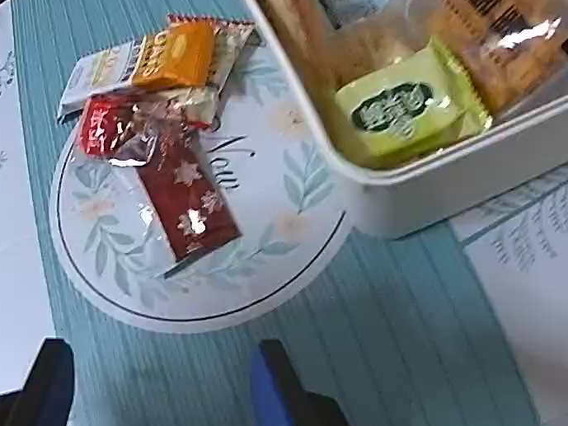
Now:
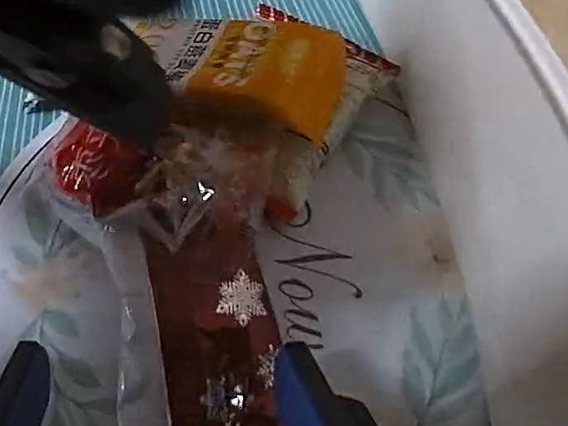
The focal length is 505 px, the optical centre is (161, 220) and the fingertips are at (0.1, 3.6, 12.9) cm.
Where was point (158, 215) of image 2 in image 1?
[132, 152]
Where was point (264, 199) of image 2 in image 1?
[189, 124]
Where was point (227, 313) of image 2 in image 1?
[179, 182]
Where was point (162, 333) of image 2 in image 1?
[154, 205]
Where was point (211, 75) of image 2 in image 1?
[142, 71]
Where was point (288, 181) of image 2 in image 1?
[199, 111]
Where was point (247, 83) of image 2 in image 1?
[158, 71]
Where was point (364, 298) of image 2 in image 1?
[256, 154]
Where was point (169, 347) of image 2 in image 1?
[159, 210]
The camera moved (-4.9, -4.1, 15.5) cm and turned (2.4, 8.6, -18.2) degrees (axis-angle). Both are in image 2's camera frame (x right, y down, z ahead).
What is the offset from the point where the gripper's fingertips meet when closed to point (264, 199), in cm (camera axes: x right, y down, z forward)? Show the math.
Match in image 1: (189, 124)
Lens distortion: small
Corrected for the turn = (189, 124) rotated by (-2.4, -8.6, 18.2) degrees = (139, 147)
Disparity in x = 139 − 264 = -125 px
Pixels from centre = 139 − 161 = -22 px
Depth = (focal length × move right − pixels from centre × move ahead) / disparity = (505 × (-4.9) − (-22) × 15.5) / (-125) = (-2474.5 − (-341)) / (-125) = -2133.5 / (-125) = 17.1 cm
Right of the camera = (x − centre x) × depth / focal length = (264 − 161) × 17.1 / 505 = 3.5 cm
Down from the camera = (y − centre y) × depth / focal length = (199 − 220) × 17.1 / 505 = -0.7 cm
Offset = (right, down, depth) − fingertips = (3.5, -0.7, 17.1) − (0.1, 3.6, 12.9) = (3.4, -4.3, 4.2) cm
Would closing now pinch that exact spot? no
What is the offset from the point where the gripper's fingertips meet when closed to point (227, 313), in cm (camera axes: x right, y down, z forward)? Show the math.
Match in image 1: (179, 182)
Lens distortion: small
Corrected for the turn = (179, 182) rotated by (-2.4, -8.6, 18.2) degrees = (112, 198)
Disparity in x = 112 − 227 = -115 px
Pixels from centre = 112 − 161 = -49 px
Depth = (focal length × move right − pixels from centre × move ahead) / disparity = (505 × (-4.9) − (-49) × 15.5) / (-115) = (-2474.5 − (-759.5)) / (-115) = -1715 / (-115) = 14.9 cm
Right of the camera = (x − centre x) × depth / focal length = (227 − 161) × 14.9 / 505 = 1.9 cm
Down from the camera = (y − centre y) × depth / focal length = (313 − 220) × 14.9 / 505 = 2.7 cm
Offset = (right, down, depth) − fingertips = (1.9, 2.7, 14.9) − (0.1, 3.6, 12.9) = (1.8, -0.9, 2.0) cm
Would closing now pinch that exact spot? no
